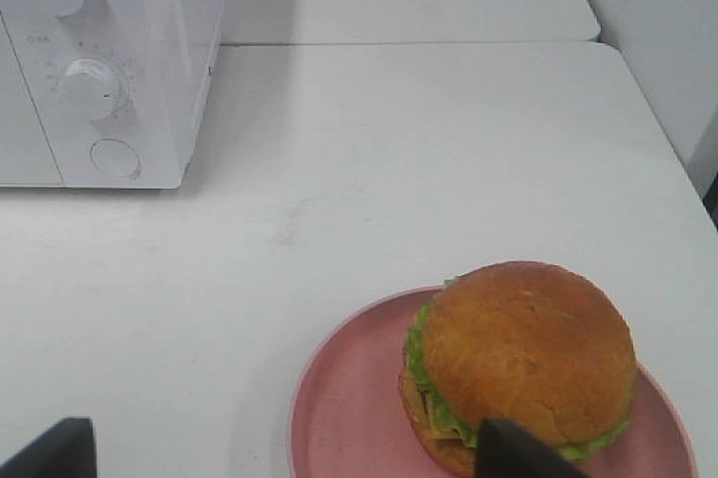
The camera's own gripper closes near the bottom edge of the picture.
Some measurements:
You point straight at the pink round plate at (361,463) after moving 1.8 inches right and 5.9 inches down.
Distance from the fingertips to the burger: 8.4 inches.
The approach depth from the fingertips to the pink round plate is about 8.3 inches.
